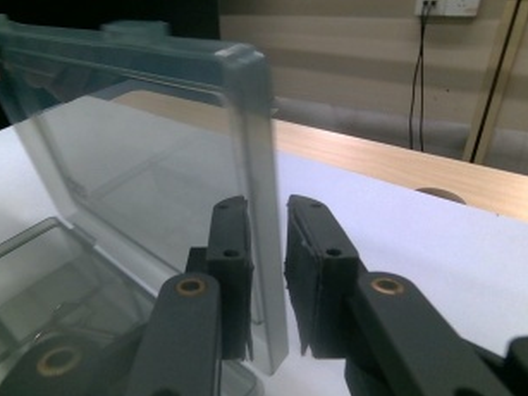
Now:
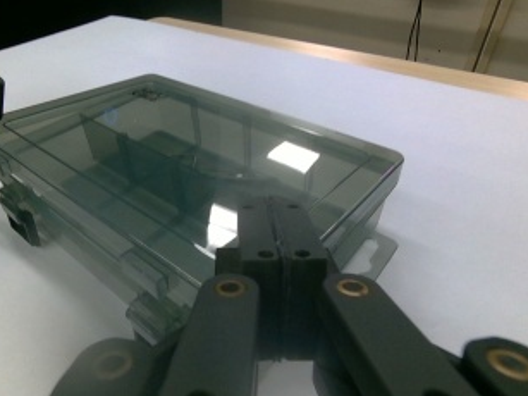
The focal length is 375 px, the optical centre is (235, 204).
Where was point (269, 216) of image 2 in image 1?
on the gripper
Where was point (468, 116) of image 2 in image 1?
[415, 238]
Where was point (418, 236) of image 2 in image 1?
out of view
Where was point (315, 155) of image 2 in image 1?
hidden
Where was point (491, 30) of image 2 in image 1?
[500, 69]
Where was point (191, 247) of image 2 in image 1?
out of view
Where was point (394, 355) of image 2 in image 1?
on the gripper
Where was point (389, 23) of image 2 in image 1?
[392, 65]
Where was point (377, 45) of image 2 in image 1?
[382, 87]
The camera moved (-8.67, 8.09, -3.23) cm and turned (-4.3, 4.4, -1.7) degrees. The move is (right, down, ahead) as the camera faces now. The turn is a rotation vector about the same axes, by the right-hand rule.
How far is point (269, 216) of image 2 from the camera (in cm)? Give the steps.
Same point in image 1: it moves with the camera, so can't triangulate
Estimated depth ≈ 10.0 cm
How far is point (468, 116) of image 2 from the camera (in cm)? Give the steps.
Same point in image 1: (415, 238)
Lens distortion: small
Corrected for the turn = (415, 238) rotated by (4.3, -4.4, 1.7) degrees = (379, 214)
Shift in y = 214 - 116 = 98 px
Pixels from centre = 214 - 204 = 10 px
Depth = (focal length · move down - pixels from centre · move ahead) / shift = (375 · 8.09 - 10 · (-3.23)) / 98 = (3033.75 - (-32.3)) / 98 = 3066.05 / 98 = 31.3 cm
